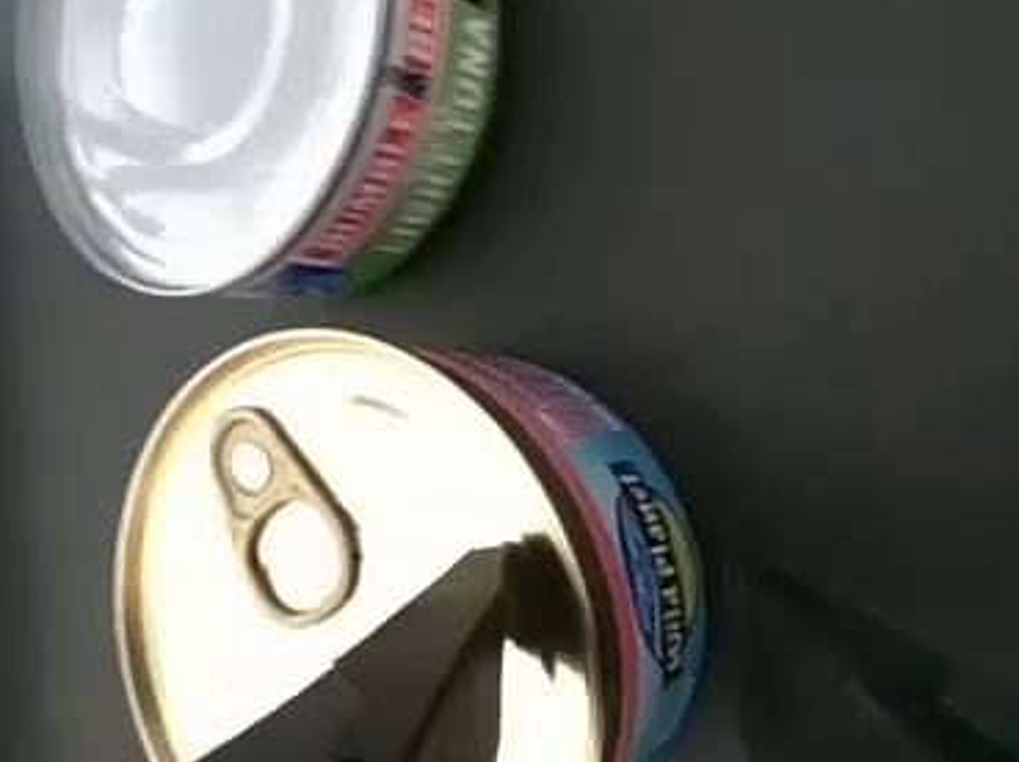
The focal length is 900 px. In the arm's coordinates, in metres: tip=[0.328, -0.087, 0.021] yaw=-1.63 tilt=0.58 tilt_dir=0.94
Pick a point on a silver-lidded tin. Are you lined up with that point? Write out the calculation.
Silver-lidded tin: pixel (258, 111)
Spot straight below the gripper: (609, 606)
Gap right in the image ~ -0.058 m
Gap up in the image ~ 0.070 m
Image right, in the arm's axes = (cos(yaw), sin(yaw)) = (cos(-1.63), sin(-1.63)) = (-0.059, -0.998)
Image up, in the arm's axes = (-sin(yaw), cos(yaw)) = (0.998, -0.059)
Move = gap right * image right + gap up * image up = -0.058 * (-0.059, -0.998) + 0.070 * (0.998, -0.059) = (0.073, 0.054) m
Goal = tip + move = (0.328, -0.087) + (0.073, 0.054) = (0.401, -0.033) m
Distance to move = sqrt(0.073**2 + 0.054**2) = 0.091 m
Lined up (within 0.02 m)? 0.091 >= 0.02, so no
